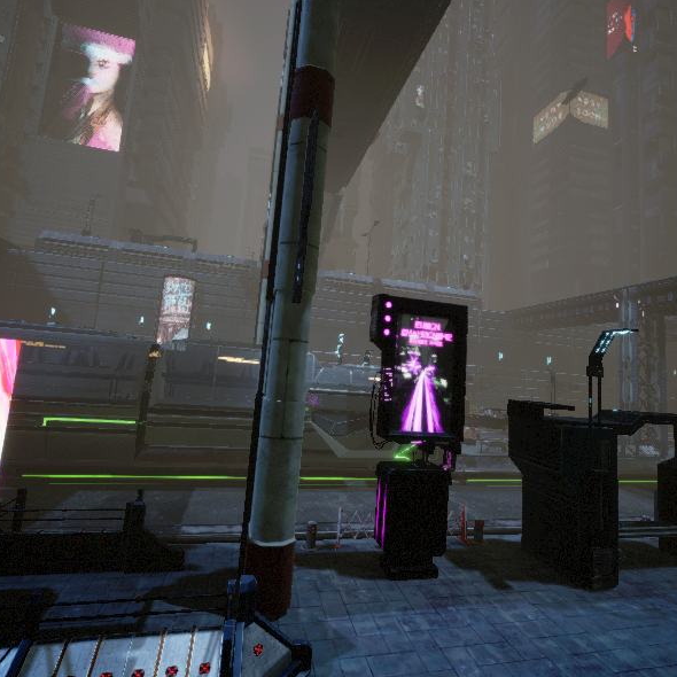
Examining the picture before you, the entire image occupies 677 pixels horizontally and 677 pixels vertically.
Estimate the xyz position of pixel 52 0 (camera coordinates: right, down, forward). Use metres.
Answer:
(-32.33, -38.20, 40.26)

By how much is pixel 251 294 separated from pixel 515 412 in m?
27.8

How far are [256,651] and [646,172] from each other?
84015mm

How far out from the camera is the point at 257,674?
4.80 meters

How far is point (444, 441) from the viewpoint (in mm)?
8652

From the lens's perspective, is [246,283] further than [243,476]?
Yes

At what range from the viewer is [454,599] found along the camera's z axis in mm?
7376

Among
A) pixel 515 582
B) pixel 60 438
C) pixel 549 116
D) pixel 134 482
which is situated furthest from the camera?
pixel 549 116

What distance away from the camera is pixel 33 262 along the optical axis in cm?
2964

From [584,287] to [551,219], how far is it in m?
14.4

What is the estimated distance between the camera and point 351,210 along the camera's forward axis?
57436mm

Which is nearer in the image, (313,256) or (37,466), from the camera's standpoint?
(313,256)

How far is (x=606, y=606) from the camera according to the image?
7561 mm

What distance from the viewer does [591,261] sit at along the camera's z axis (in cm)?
6271

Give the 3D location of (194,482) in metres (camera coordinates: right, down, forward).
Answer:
(-6.25, 6.22, 16.09)

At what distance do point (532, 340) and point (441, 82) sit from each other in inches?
1730

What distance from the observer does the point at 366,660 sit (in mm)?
5661

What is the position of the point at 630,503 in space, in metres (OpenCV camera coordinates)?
(14.44, 8.11, 18.45)

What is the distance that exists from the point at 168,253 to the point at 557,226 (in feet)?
211

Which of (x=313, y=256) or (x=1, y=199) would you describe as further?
(x=1, y=199)

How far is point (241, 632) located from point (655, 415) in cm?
1054

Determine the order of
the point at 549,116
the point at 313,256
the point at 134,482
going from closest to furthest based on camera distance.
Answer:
the point at 313,256 < the point at 134,482 < the point at 549,116

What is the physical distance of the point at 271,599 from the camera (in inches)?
249
